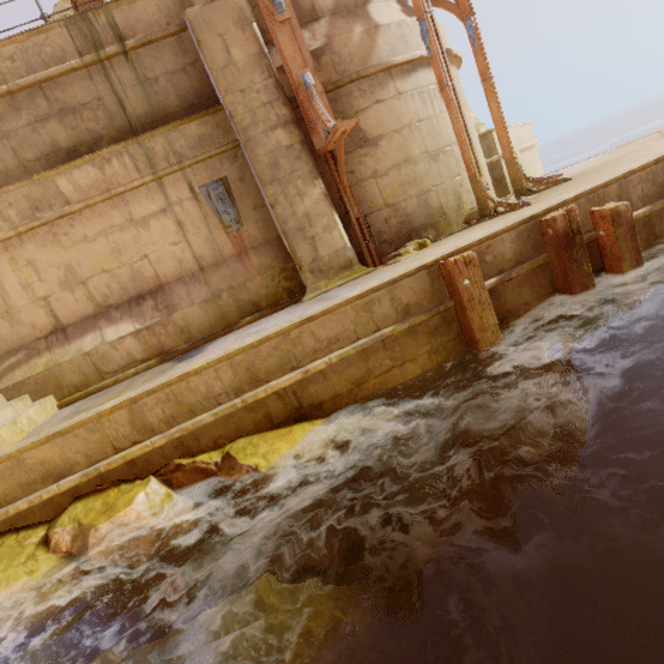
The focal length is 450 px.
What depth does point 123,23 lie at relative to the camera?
8.34 metres

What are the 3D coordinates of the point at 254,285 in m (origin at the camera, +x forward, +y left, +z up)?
(8.69, 1.46, 0.85)

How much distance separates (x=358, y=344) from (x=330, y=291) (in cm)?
207

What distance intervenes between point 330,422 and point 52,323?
5.65 m

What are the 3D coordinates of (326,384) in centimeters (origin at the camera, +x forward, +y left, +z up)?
(670, 7, -80)

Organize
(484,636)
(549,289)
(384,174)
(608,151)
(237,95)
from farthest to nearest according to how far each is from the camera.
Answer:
(608,151), (384,174), (237,95), (549,289), (484,636)

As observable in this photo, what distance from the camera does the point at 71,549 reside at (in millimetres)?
5733

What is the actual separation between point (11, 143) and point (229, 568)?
26.3 feet

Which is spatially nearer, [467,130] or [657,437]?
[657,437]

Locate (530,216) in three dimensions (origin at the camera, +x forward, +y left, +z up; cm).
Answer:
(694, -304, 173)

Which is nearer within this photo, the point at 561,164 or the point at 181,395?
the point at 181,395

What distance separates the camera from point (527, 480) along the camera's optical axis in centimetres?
500

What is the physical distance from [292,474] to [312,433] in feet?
2.40

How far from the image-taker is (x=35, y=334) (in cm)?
846

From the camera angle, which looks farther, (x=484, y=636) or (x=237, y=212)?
(x=237, y=212)

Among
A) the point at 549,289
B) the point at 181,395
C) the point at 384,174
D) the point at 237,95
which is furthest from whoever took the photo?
the point at 384,174

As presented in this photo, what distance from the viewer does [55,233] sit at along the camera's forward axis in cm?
833

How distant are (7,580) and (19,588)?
0.19 meters

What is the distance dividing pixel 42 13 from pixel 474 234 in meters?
8.19

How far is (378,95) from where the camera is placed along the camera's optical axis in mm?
8784

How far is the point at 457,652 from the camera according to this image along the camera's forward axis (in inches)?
125

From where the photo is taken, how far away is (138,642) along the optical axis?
5.06 meters

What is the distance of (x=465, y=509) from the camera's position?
195 inches
